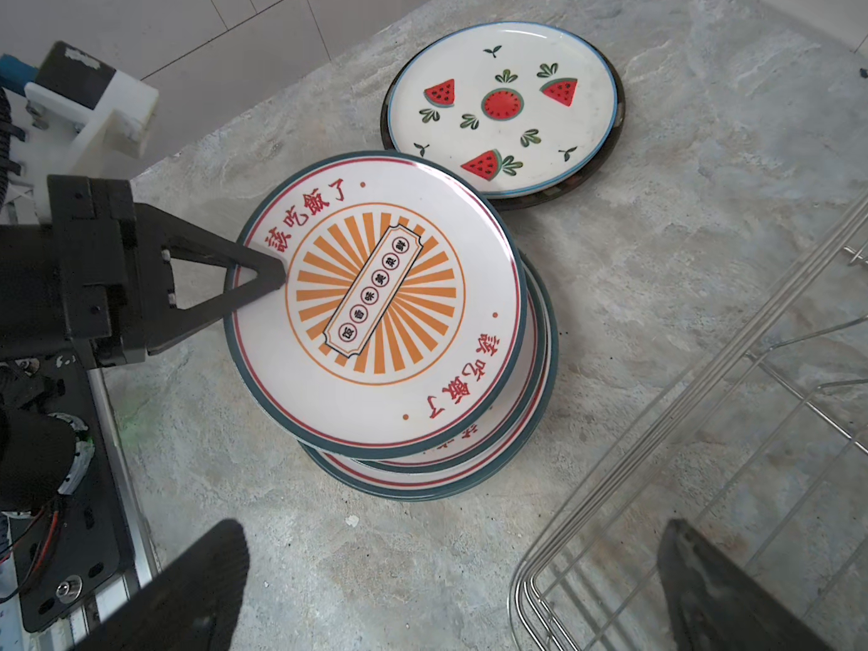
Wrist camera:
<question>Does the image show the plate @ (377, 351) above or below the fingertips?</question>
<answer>above</answer>
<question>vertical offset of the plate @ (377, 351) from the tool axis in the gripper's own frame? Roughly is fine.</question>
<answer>53 millimeters down</answer>
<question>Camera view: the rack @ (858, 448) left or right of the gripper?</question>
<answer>right</answer>
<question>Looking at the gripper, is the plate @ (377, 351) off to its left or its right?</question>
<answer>left</answer>
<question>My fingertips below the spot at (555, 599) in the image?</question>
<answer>no</answer>
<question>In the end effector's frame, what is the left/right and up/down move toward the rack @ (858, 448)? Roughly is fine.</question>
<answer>267 millimeters right, 108 millimeters down</answer>
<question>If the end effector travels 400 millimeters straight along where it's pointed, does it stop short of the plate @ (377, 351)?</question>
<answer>no</answer>
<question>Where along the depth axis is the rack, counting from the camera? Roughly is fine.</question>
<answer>266 millimeters</answer>
